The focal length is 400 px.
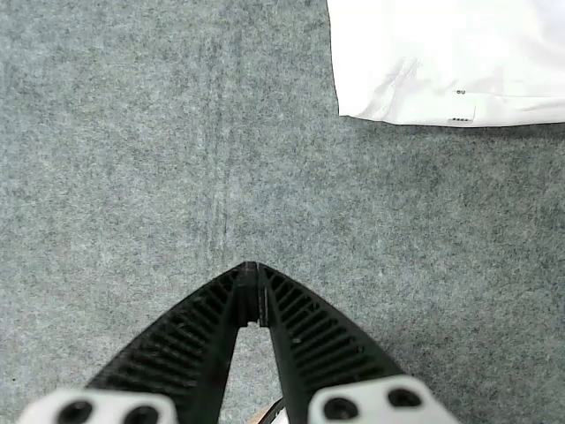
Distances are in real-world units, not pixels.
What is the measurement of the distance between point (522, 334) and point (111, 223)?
0.824ft

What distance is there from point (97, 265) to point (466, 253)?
0.727 feet

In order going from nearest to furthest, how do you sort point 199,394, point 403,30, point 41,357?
point 199,394 → point 403,30 → point 41,357

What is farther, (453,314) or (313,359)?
(453,314)

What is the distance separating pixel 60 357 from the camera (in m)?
0.26

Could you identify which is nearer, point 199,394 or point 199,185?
point 199,394

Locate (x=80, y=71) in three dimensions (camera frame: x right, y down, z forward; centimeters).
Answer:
(-11.4, -8.1, 24.0)

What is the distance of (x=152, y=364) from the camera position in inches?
3.41

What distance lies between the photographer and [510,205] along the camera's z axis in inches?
8.86

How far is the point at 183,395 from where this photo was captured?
8.0 cm

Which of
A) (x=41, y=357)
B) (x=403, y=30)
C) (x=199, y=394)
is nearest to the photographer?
(x=199, y=394)

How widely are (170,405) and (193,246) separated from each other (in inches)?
6.89

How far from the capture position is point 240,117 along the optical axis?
0.770 feet

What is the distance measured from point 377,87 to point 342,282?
0.370ft

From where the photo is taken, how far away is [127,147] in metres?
0.24

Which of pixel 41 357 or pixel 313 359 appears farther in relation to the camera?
pixel 41 357

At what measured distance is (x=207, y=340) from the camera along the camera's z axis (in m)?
0.10

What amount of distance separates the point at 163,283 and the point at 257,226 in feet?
0.23

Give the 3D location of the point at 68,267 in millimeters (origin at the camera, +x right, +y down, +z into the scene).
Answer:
(-129, 37, 255)

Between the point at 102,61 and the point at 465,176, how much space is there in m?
0.22

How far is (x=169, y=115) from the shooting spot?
0.24 metres

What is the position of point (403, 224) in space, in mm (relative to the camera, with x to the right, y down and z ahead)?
(76, 10, 233)

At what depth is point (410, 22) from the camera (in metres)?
0.22
